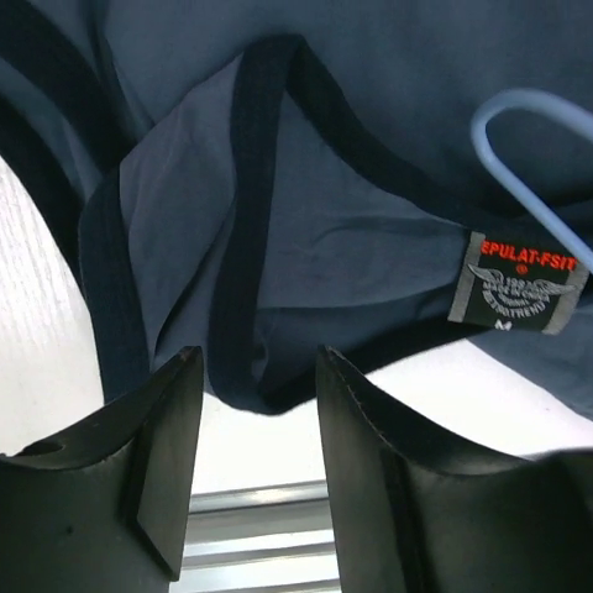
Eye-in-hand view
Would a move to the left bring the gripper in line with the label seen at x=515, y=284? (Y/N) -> N
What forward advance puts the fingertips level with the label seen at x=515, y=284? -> 1.5 inches
